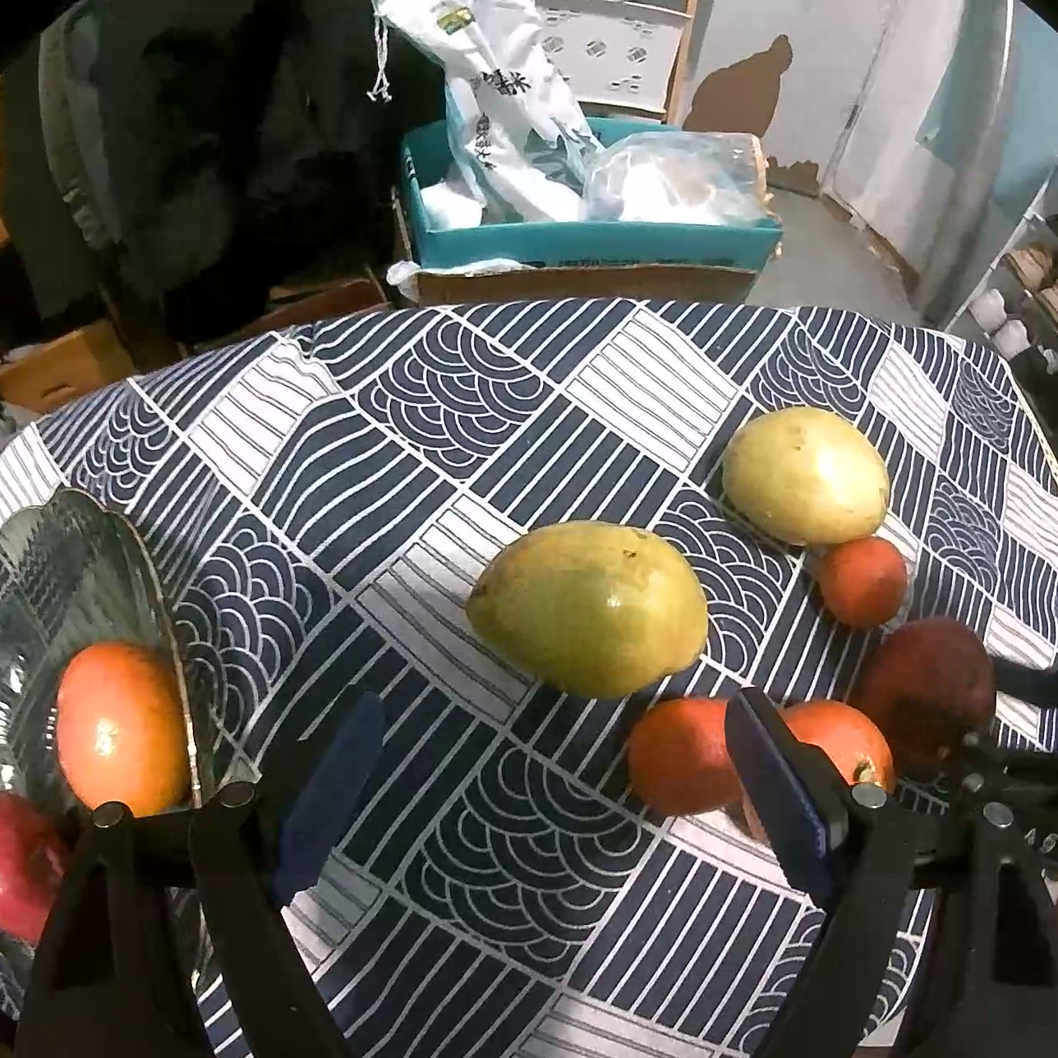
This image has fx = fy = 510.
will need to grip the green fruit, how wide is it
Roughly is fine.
76 millimetres.
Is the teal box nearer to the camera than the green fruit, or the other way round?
The green fruit.
